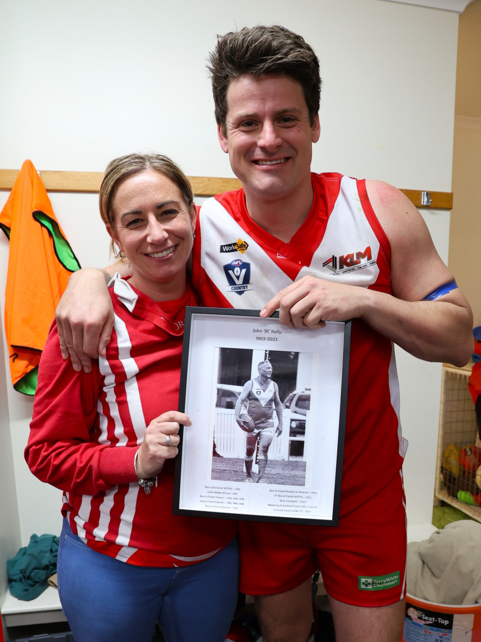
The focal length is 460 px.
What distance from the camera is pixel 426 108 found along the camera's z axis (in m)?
2.36

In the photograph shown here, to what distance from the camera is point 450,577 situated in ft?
5.89

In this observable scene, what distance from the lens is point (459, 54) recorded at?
3107 millimetres

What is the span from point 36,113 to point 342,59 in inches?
58.7

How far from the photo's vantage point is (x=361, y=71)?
2301 mm

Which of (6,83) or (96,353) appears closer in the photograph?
(96,353)

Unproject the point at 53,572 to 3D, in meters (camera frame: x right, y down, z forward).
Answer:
(-0.84, 1.13, 2.07)

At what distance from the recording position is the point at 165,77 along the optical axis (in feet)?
7.11

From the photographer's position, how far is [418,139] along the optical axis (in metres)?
2.37

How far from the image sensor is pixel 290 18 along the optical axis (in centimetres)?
223

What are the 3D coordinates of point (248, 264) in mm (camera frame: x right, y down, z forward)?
(19, -140, 1141)

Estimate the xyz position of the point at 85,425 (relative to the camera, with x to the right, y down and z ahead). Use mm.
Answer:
(-352, 237, 1043)

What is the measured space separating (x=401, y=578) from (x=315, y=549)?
0.71ft

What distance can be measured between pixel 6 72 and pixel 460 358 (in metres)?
2.20

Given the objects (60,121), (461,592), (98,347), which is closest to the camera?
(98,347)

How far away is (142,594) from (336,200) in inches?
40.2

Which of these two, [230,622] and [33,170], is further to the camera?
[33,170]

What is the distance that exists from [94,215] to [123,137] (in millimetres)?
393

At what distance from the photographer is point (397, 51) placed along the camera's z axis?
2312mm

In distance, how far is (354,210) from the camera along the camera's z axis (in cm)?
112

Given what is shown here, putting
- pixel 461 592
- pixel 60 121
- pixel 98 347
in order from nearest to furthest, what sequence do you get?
pixel 98 347
pixel 461 592
pixel 60 121

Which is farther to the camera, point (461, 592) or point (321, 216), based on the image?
point (461, 592)

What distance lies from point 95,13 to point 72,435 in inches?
78.2
